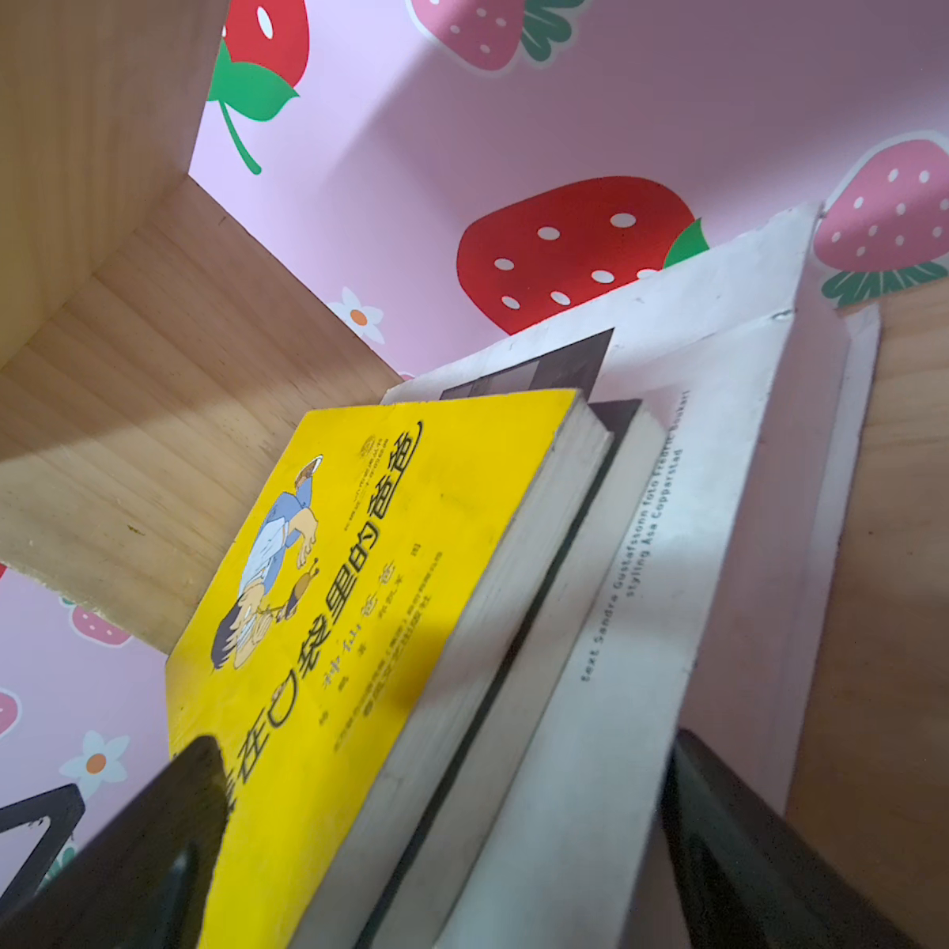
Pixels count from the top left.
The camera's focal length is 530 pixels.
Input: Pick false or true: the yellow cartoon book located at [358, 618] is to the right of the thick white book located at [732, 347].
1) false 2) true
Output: 1
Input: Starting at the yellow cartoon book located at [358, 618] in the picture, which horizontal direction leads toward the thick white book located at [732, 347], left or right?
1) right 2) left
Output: 1
